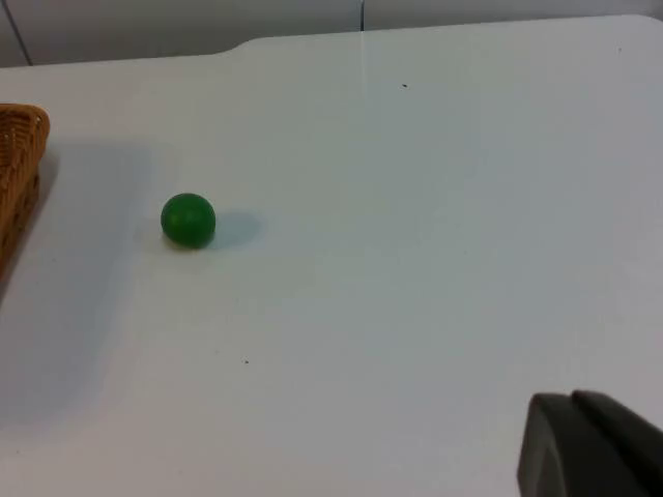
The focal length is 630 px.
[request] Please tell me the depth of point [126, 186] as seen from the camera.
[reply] Somewhere near 574 mm.
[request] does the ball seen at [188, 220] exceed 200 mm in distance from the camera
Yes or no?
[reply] Yes.
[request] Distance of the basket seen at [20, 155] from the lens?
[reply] Maybe 492 mm.
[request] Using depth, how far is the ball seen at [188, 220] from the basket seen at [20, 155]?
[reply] 137 mm
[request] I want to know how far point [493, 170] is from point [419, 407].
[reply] Around 258 mm.
